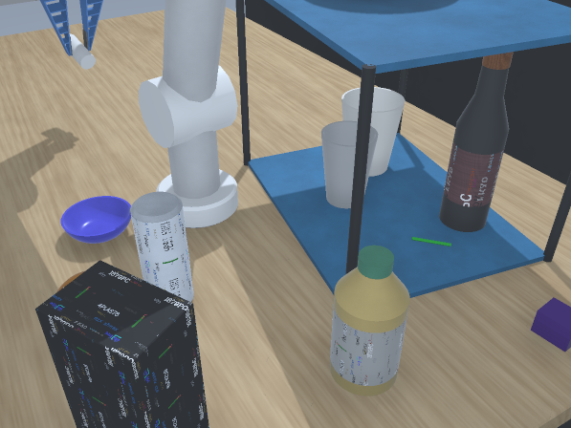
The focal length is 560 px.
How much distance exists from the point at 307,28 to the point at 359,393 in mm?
360

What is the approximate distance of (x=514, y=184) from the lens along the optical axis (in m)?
0.846

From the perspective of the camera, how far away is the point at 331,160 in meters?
0.741

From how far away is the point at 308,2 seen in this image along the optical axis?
0.622m

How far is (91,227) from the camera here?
75.1cm

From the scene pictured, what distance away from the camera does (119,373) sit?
38.7 centimetres

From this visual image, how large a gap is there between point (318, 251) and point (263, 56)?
2.409 feet

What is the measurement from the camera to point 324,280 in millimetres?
670

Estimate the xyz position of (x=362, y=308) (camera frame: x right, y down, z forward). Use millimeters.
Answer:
(65, 80, 484)

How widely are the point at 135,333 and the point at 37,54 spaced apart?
1161 millimetres

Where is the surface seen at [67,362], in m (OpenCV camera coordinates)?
(-0.168, 0.115, 0.428)

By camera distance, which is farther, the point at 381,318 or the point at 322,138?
the point at 322,138

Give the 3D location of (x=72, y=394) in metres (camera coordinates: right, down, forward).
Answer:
(-0.175, 0.148, 0.457)

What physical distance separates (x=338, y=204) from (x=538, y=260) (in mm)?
259

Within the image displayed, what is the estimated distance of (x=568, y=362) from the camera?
575 mm

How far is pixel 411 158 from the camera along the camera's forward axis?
898 mm

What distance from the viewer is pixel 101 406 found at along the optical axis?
0.436m

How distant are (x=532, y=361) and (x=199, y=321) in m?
0.346

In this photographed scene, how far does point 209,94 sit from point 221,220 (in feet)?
0.581
